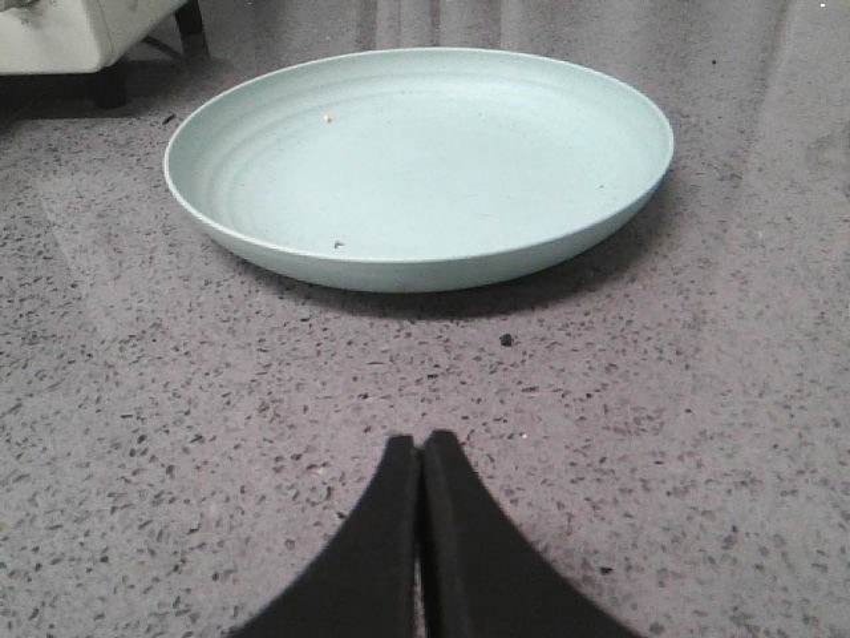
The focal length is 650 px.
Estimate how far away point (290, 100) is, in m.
0.326
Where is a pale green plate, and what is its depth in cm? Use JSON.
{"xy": [405, 169], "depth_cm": 29.0}
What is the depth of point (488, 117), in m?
0.328
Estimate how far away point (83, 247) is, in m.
0.254
